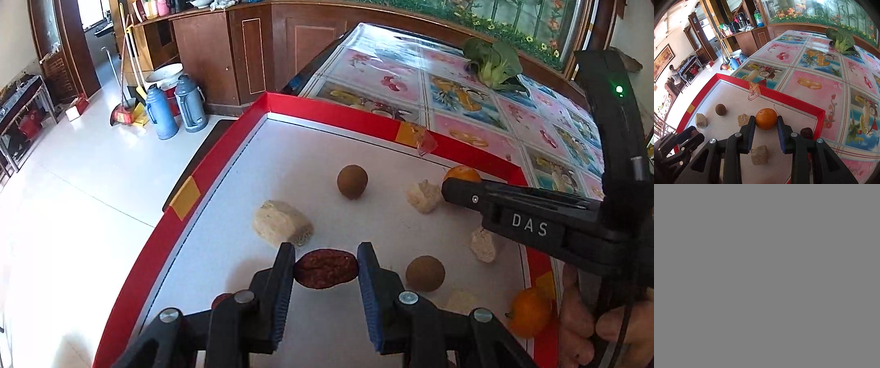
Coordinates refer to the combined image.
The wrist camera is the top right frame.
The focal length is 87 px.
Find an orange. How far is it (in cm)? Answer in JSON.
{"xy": [766, 119], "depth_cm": 10.7}
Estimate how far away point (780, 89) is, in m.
0.172
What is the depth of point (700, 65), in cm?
255.2
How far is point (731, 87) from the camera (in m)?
0.191
